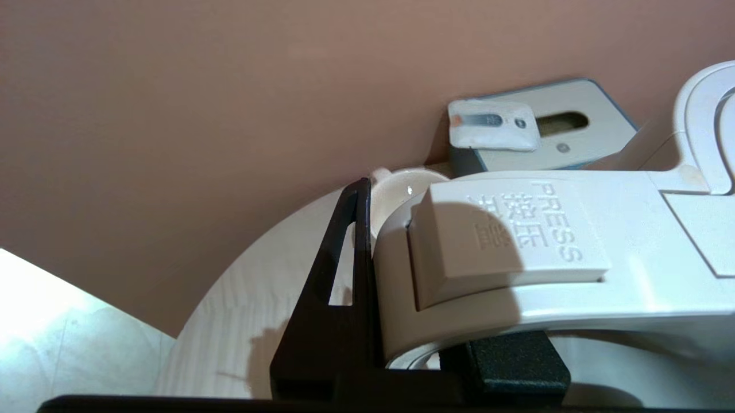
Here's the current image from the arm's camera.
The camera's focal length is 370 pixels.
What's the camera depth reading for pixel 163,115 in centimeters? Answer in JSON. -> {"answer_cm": 34.3}
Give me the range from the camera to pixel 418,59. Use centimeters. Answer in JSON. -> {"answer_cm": 37.1}
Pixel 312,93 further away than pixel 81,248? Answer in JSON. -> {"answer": false}
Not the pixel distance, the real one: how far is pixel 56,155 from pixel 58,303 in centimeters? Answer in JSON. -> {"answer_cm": 125.9}
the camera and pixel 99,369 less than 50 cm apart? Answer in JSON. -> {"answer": false}
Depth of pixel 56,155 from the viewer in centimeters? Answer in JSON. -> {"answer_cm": 34.8}
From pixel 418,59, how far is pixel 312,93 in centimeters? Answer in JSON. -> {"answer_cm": 11.1}
